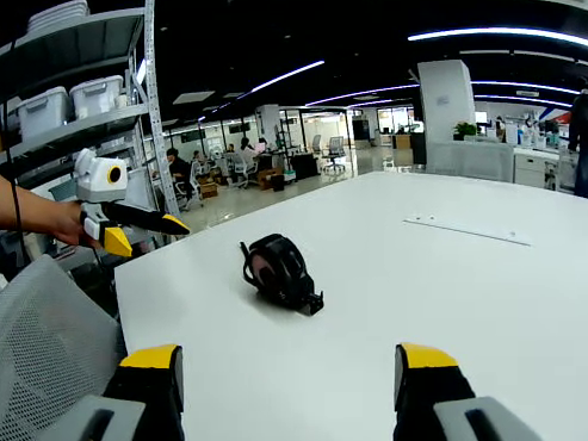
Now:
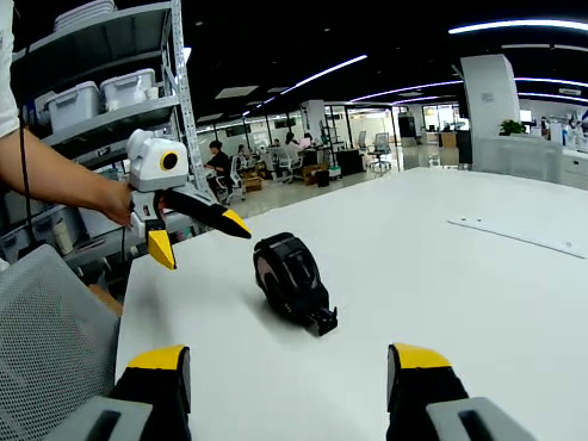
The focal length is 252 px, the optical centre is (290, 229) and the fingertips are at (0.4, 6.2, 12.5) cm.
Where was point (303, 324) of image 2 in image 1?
[295, 308]
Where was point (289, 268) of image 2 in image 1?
[284, 262]
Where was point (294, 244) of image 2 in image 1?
[285, 243]
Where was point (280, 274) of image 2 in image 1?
[277, 268]
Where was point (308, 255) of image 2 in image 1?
[297, 251]
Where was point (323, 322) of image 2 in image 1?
[313, 304]
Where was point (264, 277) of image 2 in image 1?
[258, 271]
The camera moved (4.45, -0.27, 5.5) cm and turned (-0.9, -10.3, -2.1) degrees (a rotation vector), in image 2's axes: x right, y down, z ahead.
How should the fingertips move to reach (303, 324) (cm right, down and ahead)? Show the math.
In image 1: (295, 308)
Lens distortion: small
Corrected for the turn = (295, 308) rotated by (0.9, 10.3, 2.1) degrees = (338, 306)
Disparity in x = 338 − 303 = 35 px
Pixels from centre = 338 − 290 = 48 px
Depth = (focal length × move right − pixels from centre × move ahead) / disparity = (252 × 4.45 − 48 × 5.5) / 35 = (1121.4 − 264) / 35 = 857.4 / 35 = 24.5 cm
Right of the camera ≈ 1.3 cm
Down from the camera ≈ 9.8 cm
From the fingertips = (right, down, depth) − fingertips = (1.3, 9.8, 24.5) − (0.4, 6.2, 12.5) = (0.9, 3.6, 12.0) cm
If I closed now, would that point be between the fingertips? no
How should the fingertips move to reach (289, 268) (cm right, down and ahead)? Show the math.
In image 1: (284, 262)
Lens distortion: small
Corrected for the turn = (284, 262) rotated by (0.9, 10.3, 2.1) degrees = (328, 259)
Disparity in x = 328 − 289 = 39 px
Pixels from centre = 328 − 290 = 38 px
Depth = (focal length × move right − pixels from centre × move ahead) / disparity = (252 × 4.45 − 38 × 5.5) / 39 = (1121.4 − 209) / 39 = 912.4 / 39 = 23.4 cm
Right of the camera = (x − centre x) × depth / focal length = (289 − 290) × 23.4 / 252 = -0.1 cm
Down from the camera = (y − centre y) × depth / focal length = (268 − 229) × 23.4 / 252 = 3.6 cm
From the fingertips = (right, down, depth) − fingertips = (-0.1, 3.6, 23.4) − (0.4, 6.2, 12.5) = (-0.5, -2.6, 10.9) cm
If I closed now, would that point be between the fingertips? no
